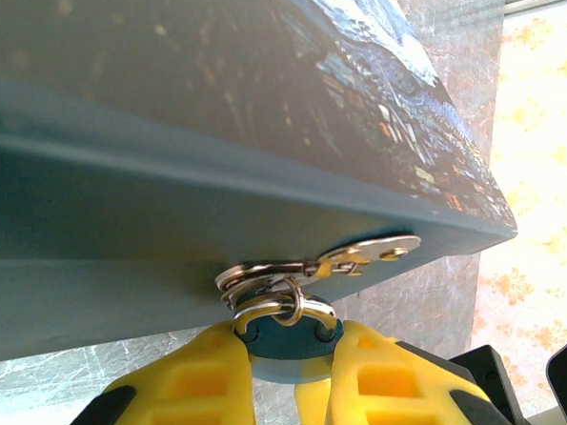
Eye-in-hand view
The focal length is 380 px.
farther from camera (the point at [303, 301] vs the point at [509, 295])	The point at [509, 295]
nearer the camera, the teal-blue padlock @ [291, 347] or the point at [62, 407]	The teal-blue padlock @ [291, 347]
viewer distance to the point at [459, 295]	49.3 cm
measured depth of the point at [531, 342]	57.1 cm
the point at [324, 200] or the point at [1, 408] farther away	The point at [1, 408]
